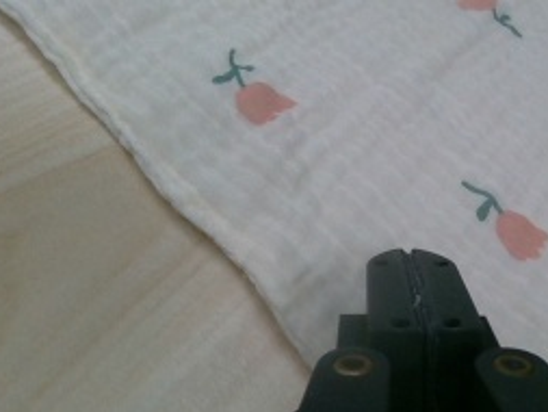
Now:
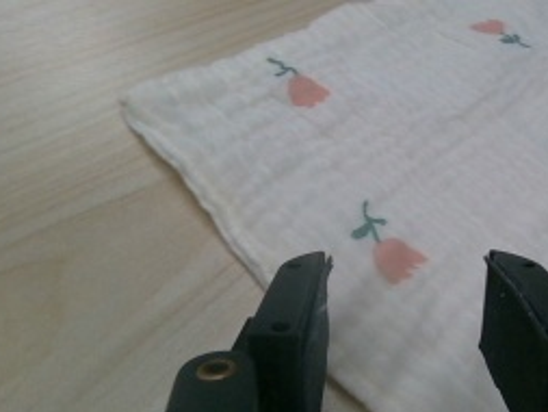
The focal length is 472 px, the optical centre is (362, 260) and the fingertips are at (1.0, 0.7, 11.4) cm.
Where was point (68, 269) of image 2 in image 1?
[20, 245]
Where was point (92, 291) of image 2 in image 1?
[50, 269]
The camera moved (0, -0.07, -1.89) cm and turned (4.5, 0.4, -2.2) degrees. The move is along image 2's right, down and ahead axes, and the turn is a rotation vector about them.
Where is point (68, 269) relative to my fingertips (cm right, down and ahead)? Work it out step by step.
Same point in image 1: (20, 245)
Lens distortion: small
Without the rotation = (20, 245) rotated by (-4.5, -0.4, 2.2) degrees = (15, 269)
Parallax in x = 15 − 68 = -53 px
Pixels from centre = 15 − 362 = -347 px
Depth = (focal length × move right − pixels from centre × move ahead) / parallax = (472 × 0 − (-347) × (-1.89)) / (-53) = (0 − 655.83) / (-53) = -655.83 / (-53) = 12.4 cm
Right of the camera = (x − centre x) × depth / focal length = (68 − 362) × 12.4 / 472 = -7.7 cm
Down from the camera = (y − centre y) × depth / focal length = (269 − 260) × 12.4 / 472 = 0.2 cm
From the fingertips = (right, down, depth) − fingertips = (-7.7, 0.2, 12.4) − (1.0, 0.7, 11.4) = (-8.7, -0.5, 1.0) cm
Between the fingers? no
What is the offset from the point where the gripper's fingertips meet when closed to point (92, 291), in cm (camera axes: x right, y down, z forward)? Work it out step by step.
Same point in image 1: (50, 269)
Lens distortion: small
Without the rotation = (50, 269) rotated by (-4.5, -0.4, 2.2) degrees = (43, 294)
Parallax in x = 43 − 92 = -49 px
Pixels from centre = 43 − 362 = -319 px
Depth = (focal length × move right − pixels from centre × move ahead) / parallax = (472 × 0 − (-319) × (-1.89)) / (-49) = (0 − 602.91) / (-49) = -602.91 / (-49) = 12.3 cm
Right of the camera = (x − centre x) × depth / focal length = (92 − 362) × 12.3 / 472 = -7.0 cm
Down from the camera = (y − centre y) × depth / focal length = (291 − 260) × 12.3 / 472 = 0.8 cm
From the fingertips = (right, down, depth) − fingertips = (-7.0, 0.8, 12.3) − (1.0, 0.7, 11.4) = (-8.0, 0.1, 0.9) cm
Between the fingers? no
